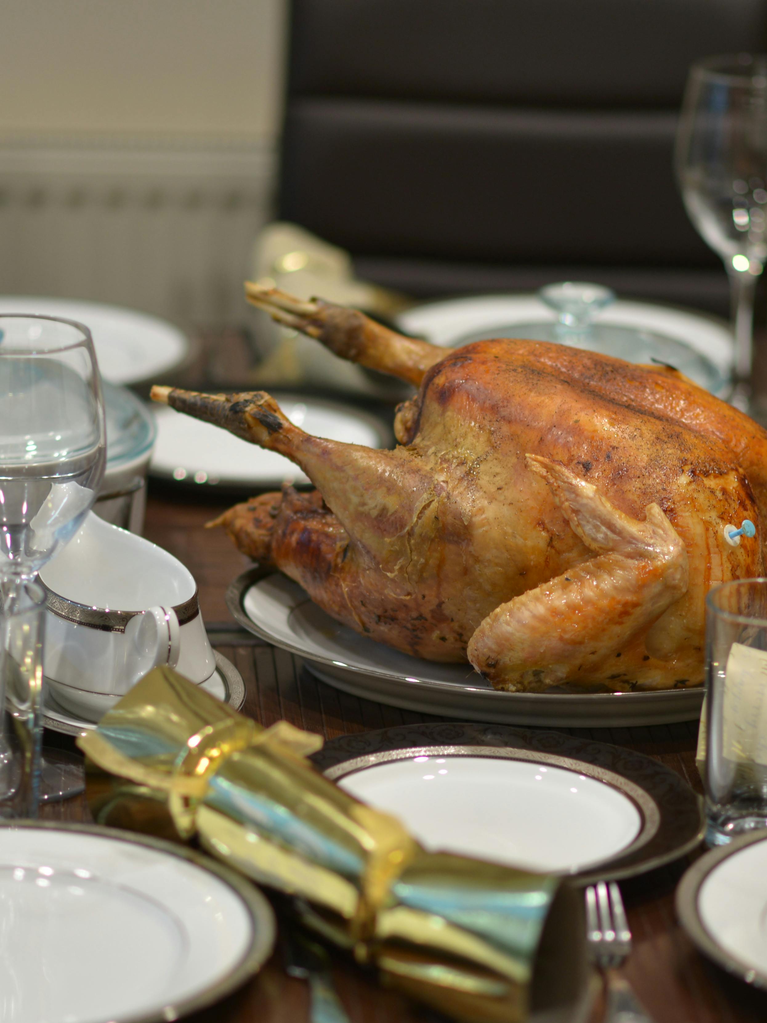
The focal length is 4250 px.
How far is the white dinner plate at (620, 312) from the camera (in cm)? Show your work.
Edges: (397, 316), (732, 351)
Actual span ≈ 28.2 cm
Span in pixels = sqrt((732 - 397)^2 + (351 - 316)^2) = 337 px
Distance = focal length * actual span / span in pixels = 4250 * 28.2 / 337 = 355.6 cm
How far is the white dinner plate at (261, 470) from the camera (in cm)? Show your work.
Edges: (151, 455), (389, 438)
Actual span ≈ 17.3 cm
Span in pixels = sqrt((389 - 151)^2 + (455 - 438)^2) = 239 px
Distance = focal length * actual span / span in pixels = 4250 * 17.3 / 239 = 307.6 cm
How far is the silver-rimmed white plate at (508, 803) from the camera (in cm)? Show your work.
Edges: (321, 749), (699, 843)
Actual span ≈ 21.7 cm
Span in pixels = sqrt((699 - 321)^2 + (843 - 749)^2) = 390 px
Distance = focal length * actual span / span in pixels = 4250 * 21.7 / 390 = 236.5 cm
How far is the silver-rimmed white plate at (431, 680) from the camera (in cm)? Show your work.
Edges: (227, 590), (694, 719)
Actual span ≈ 28.6 cm
Span in pixels = sqrt((694 - 227)^2 + (719 - 590)^2) = 484 px
Distance = focal length * actual span / span in pixels = 4250 * 28.6 / 484 = 251.1 cm
